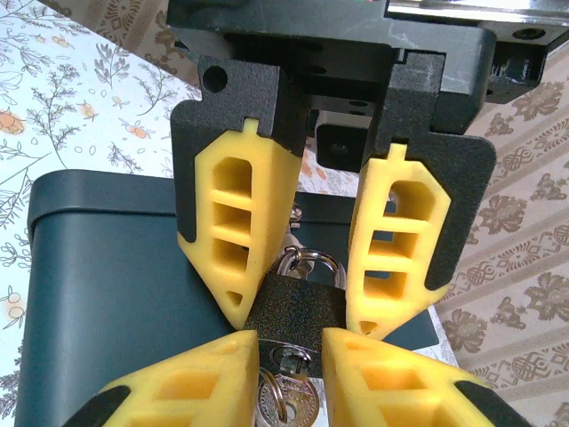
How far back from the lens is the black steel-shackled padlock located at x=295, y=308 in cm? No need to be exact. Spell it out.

Ten centimetres

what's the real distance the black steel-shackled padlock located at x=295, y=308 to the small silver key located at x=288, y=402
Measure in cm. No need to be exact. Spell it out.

Three centimetres

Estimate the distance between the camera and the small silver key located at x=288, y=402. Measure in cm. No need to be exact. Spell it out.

Ten centimetres

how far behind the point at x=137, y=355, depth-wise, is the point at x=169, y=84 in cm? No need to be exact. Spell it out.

Thirty-two centimetres

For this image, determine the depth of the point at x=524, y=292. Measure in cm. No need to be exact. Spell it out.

Fifty centimetres

